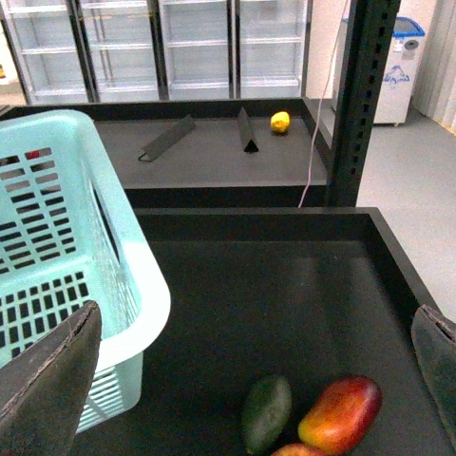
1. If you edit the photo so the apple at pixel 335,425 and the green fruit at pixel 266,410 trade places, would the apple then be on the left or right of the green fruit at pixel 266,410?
left
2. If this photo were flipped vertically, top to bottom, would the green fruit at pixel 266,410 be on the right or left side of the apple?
left
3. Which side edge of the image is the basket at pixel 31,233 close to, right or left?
left
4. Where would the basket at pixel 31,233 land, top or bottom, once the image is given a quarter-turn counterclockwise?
bottom
